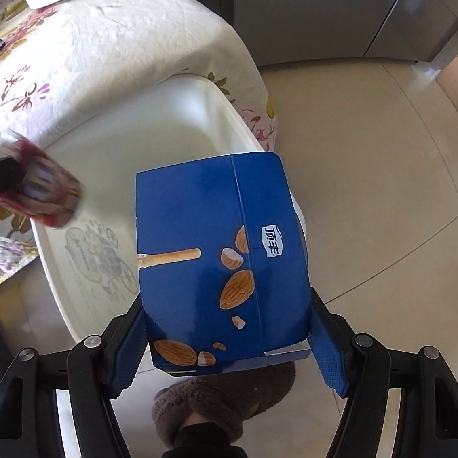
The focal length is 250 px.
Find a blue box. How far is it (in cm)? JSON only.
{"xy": [217, 313], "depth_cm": 9.5}
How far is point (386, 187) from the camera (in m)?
0.48
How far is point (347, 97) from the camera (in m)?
0.52
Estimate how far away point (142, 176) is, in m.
0.11
